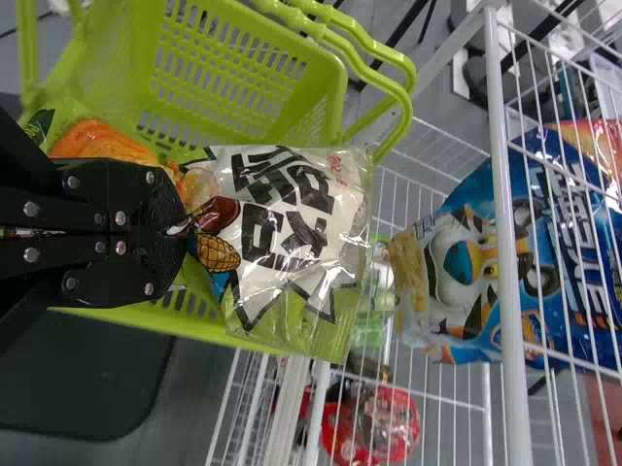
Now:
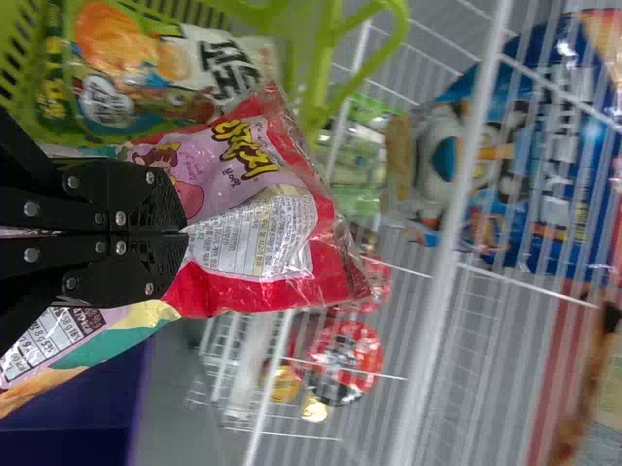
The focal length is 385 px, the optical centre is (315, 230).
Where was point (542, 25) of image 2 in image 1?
[521, 137]
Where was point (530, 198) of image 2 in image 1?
[562, 288]
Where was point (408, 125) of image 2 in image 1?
[414, 238]
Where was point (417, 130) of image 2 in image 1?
[423, 241]
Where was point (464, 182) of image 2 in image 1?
[508, 252]
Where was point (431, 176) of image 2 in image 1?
[449, 281]
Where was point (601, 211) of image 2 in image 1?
out of view
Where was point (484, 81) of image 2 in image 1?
[500, 161]
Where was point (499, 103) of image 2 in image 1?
hidden
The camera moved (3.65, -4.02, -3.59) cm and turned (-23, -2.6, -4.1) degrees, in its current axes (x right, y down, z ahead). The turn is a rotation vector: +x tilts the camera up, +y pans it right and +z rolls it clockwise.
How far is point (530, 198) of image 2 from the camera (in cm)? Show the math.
Match in image 1: (562, 288)
Lens distortion: small
Without the rotation = (562, 288) rotated by (23, 2.6, 4.1) degrees = (591, 150)
Parallax in x = 591 - 530 = 61 px
Pixels from centre = 591 - 315 = 276 px
Depth = (focal length * move right - pixels from centre * move ahead) / parallax = (385 * 3.65 - 276 * (-3.59)) / 61 = (1405.25 - (-990.84)) / 61 = 2396.09 / 61 = 39.3 cm
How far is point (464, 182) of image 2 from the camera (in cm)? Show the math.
Match in image 1: (508, 252)
Lens distortion: small
Without the rotation = (508, 252) rotated by (23, 2.6, 4.1) degrees = (545, 107)
Parallax in x = 545 - 464 = 81 px
Pixels from centre = 545 - 315 = 230 px
Depth = (focal length * move right - pixels from centre * move ahead) / parallax = (385 * 3.65 - 230 * (-3.59)) / 81 = (1405.25 - (-825.7)) / 81 = 2230.95 / 81 = 27.5 cm
